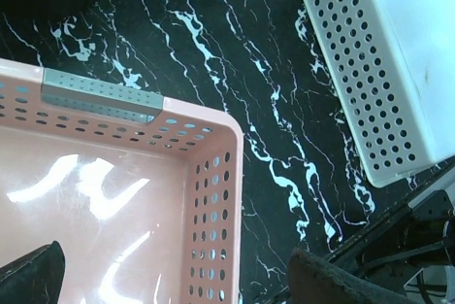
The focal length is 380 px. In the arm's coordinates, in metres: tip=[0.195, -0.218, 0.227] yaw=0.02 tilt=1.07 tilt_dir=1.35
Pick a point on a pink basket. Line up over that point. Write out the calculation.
Pink basket: at (24, 157)
Going straight down, the gripper lands at: (87, 259)
Error right in the image ≈ -0.054 m
Error up in the image ≈ 0.080 m
Image right, in the arm's axes = (cos(yaw), sin(yaw)) = (cos(0.02), sin(0.02)) = (1.000, 0.020)
Image up, in the arm's axes = (-sin(yaw), cos(yaw)) = (-0.020, 1.000)
Move = error right × image right + error up × image up = -0.054 × (1.000, 0.020) + 0.080 × (-0.020, 1.000) = (-0.056, 0.079) m
Target = tip + move = (0.195, -0.218) + (-0.056, 0.079) = (0.139, -0.139) m
Distance to move = √((-0.056)² + 0.079²) = 0.097 m
Lined up to begin with (within 0.02 m)? 0.097 ≥ 0.02, so no
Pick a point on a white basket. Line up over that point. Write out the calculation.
White basket: at (402, 38)
Going straight down, the gripper lands at: (87, 259)
Error right in the image ≈ 0.327 m
Error up in the image ≈ 0.251 m
Image right, in the arm's axes = (cos(yaw), sin(yaw)) = (cos(0.02), sin(0.02)) = (1.000, 0.020)
Image up, in the arm's axes = (-sin(yaw), cos(yaw)) = (-0.020, 1.000)
Move = error right × image right + error up × image up = 0.327 × (1.000, 0.020) + 0.251 × (-0.020, 1.000) = (0.322, 0.258) m
Target = tip + move = (0.195, -0.218) + (0.322, 0.258) = (0.517, 0.040) m
Distance to move = √(0.322² + 0.258²) = 0.413 m
Lined up to begin with (within 0.02 m)? 0.413 ≥ 0.02, so no
